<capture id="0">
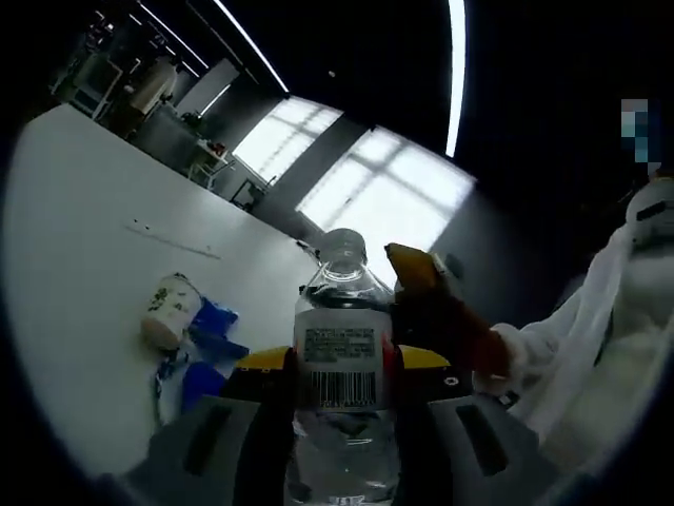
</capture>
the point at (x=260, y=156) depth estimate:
359.7 centimeters
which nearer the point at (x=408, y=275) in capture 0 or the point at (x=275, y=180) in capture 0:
the point at (x=408, y=275) in capture 0
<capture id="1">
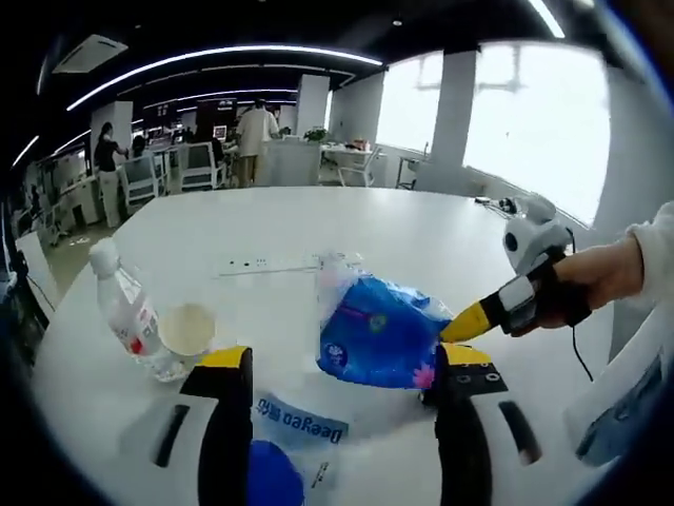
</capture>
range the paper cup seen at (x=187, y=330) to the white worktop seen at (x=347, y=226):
50.1 centimeters
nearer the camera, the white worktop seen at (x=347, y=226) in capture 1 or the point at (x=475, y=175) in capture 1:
the white worktop seen at (x=347, y=226) in capture 1
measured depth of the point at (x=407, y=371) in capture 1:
15.4 centimeters
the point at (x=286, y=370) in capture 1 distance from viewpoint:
23.3 centimeters
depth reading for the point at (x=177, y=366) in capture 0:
18.0 centimeters
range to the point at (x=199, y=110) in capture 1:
215.2 centimeters
